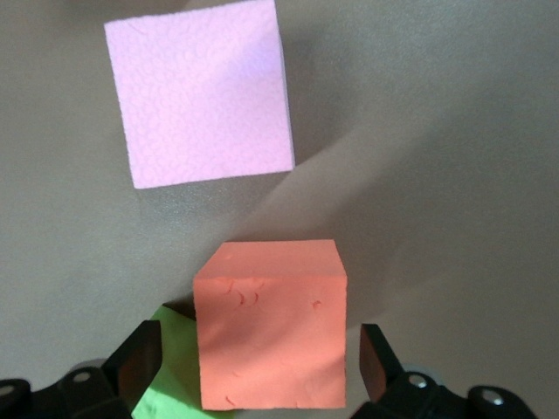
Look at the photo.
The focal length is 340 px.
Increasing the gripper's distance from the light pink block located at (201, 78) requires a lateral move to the right.
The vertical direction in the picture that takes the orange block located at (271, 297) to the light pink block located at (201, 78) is up.
